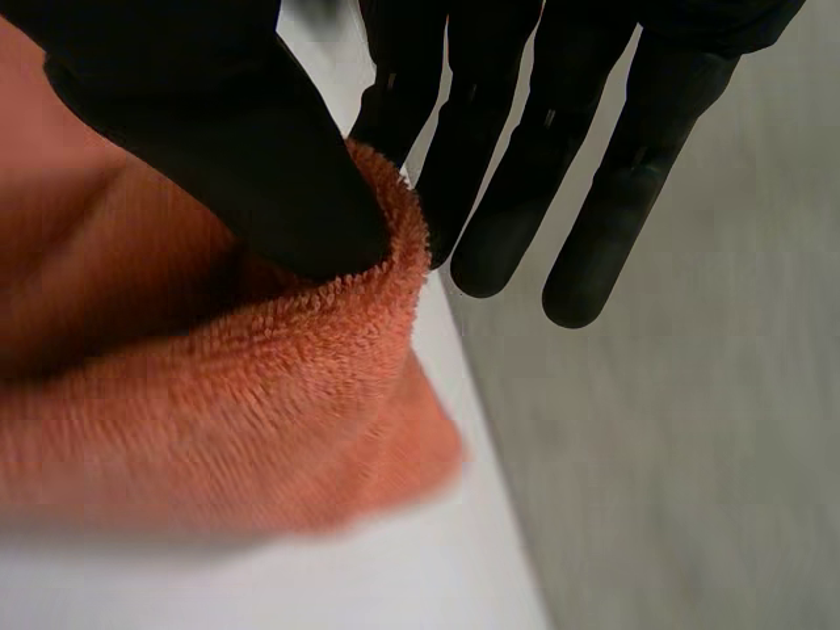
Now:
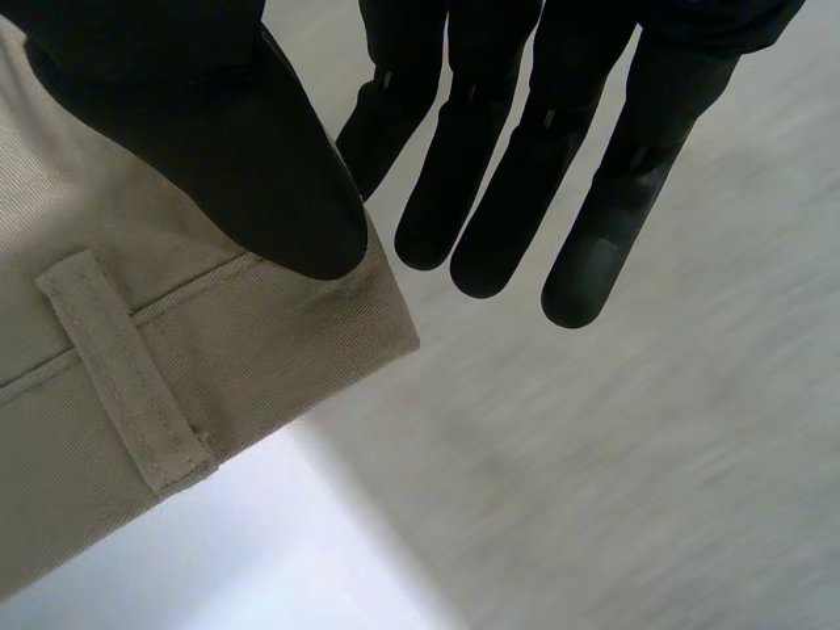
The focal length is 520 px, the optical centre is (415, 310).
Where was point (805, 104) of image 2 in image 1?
out of view
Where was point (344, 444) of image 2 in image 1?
[529, 505]
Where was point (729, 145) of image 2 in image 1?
out of view
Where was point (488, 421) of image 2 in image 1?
[697, 552]
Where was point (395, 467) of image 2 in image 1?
[574, 552]
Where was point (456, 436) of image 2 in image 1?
[654, 550]
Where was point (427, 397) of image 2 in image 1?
[636, 497]
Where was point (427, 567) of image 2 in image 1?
out of view
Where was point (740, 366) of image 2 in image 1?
out of view
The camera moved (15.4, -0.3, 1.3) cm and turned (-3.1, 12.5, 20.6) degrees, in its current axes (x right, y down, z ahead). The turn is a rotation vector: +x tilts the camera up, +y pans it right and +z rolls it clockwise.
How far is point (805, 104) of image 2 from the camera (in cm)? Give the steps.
In image 1: out of view, so can't triangulate
Depth ~ 51.2 cm
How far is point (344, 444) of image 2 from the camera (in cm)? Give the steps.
In image 1: (529, 505)
Lens distortion: small
Corrected for the turn = (529, 505) rotated by (3.1, -12.5, -20.6) degrees = (468, 438)
Parallax in x = 468 - 344 = 124 px
Pixels from centre = 468 - 415 = 53 px
Depth = (focal length * move right - pixels from centre * move ahead) / parallax = (520 * 15.4 - 53 * 1.3) / 124 = (8008 - 68.9) / 124 = 7939.1 / 124 = 64.0 cm
